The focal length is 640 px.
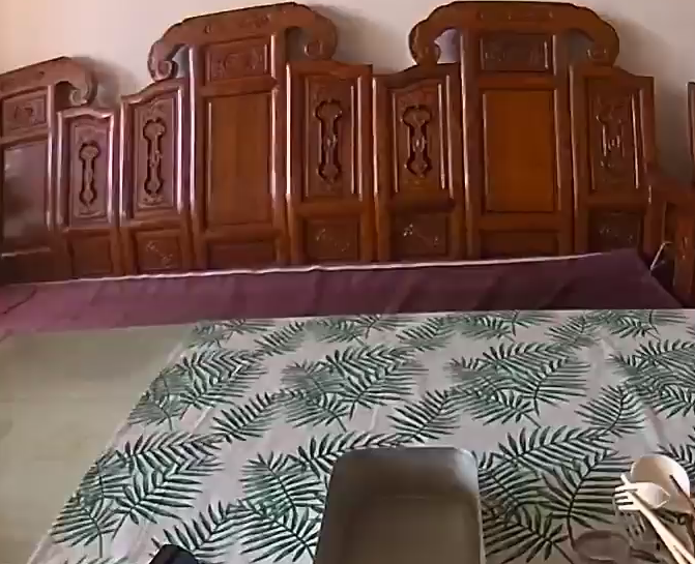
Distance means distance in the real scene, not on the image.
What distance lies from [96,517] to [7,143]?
1.584 meters

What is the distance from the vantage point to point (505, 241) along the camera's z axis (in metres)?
1.530

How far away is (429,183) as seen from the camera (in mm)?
1551

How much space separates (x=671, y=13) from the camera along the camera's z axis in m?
1.408

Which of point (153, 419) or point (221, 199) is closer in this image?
point (153, 419)

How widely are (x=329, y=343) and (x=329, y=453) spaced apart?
0.268 m

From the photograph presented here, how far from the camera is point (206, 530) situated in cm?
53.5

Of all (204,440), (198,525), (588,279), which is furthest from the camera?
(588,279)

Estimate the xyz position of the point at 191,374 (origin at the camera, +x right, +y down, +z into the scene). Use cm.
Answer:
(-21.2, 11.8, 83.3)

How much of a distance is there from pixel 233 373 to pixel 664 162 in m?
1.252

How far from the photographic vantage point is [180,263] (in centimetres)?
168.2

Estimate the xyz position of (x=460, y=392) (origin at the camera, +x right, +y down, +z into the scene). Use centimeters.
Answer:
(12.9, 12.7, 71.8)

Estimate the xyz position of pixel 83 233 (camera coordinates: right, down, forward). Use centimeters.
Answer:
(-76.1, -15.6, 172.1)

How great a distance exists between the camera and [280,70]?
1.583 m

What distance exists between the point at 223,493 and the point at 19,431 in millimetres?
342

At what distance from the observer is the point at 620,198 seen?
4.833ft

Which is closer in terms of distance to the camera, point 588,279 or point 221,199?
point 588,279

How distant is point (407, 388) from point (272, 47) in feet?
3.755

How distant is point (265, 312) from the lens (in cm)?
132.3

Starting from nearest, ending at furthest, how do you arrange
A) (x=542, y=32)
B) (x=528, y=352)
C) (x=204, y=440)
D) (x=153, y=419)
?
(x=204, y=440) → (x=153, y=419) → (x=528, y=352) → (x=542, y=32)

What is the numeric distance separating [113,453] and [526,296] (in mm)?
875

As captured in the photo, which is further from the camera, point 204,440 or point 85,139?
point 85,139

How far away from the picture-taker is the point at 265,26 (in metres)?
1.563
